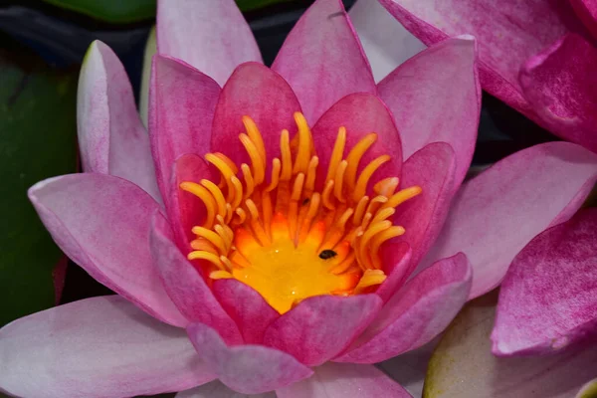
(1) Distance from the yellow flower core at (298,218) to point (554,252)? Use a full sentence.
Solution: The 3D distance between point (554,252) and the yellow flower core at (298,218) comes to 49 mm.
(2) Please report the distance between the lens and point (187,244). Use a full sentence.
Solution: Relative to the camera, point (187,244) sits at a depth of 180 mm.
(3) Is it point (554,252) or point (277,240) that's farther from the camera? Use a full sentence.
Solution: Ranking point (554,252) and point (277,240) by depth, the farther comes out as point (277,240).
